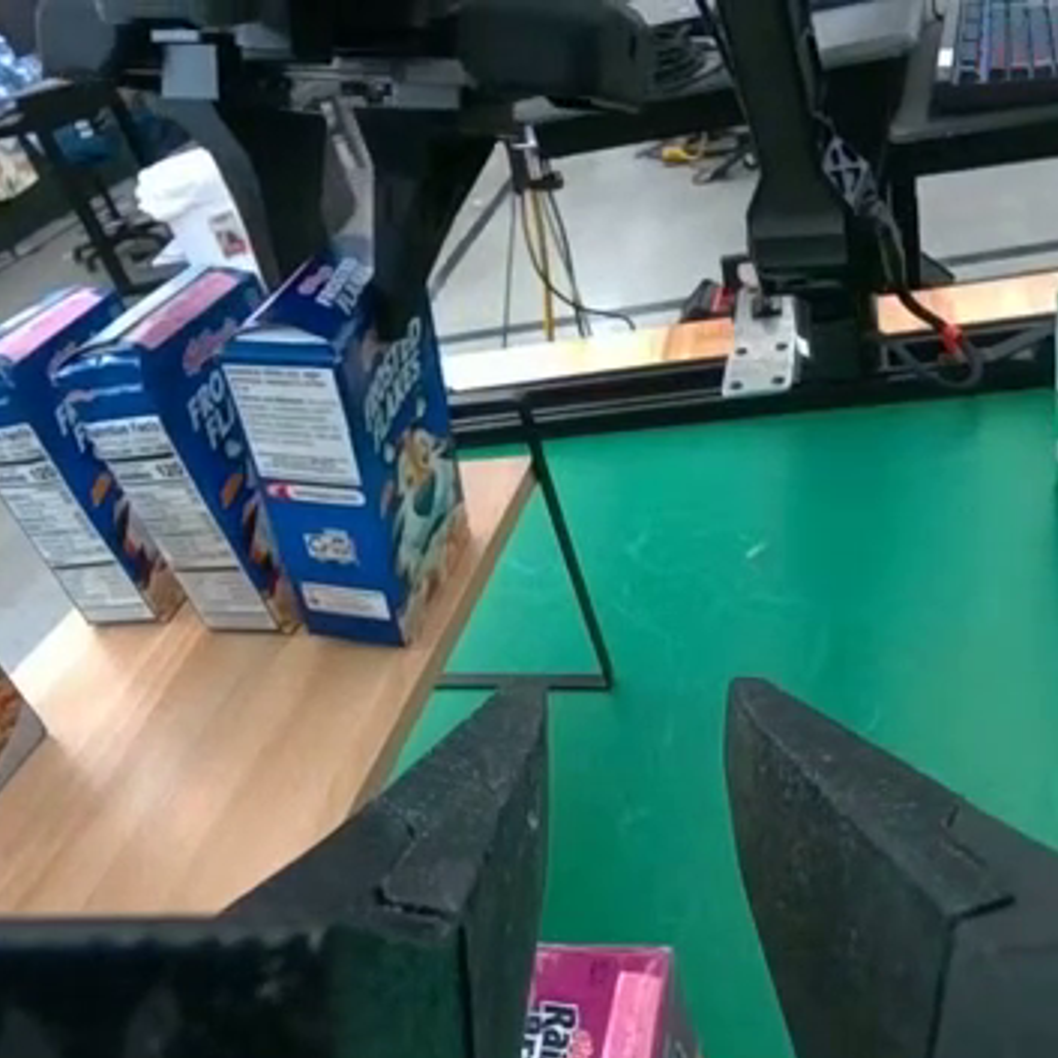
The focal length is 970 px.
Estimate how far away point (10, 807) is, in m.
0.340
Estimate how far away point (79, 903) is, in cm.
29.6
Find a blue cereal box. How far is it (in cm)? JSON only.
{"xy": [13, 421], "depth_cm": 35.4}
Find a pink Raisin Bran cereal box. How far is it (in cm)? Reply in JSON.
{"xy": [606, 1029], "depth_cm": 24.8}
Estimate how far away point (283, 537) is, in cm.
34.0
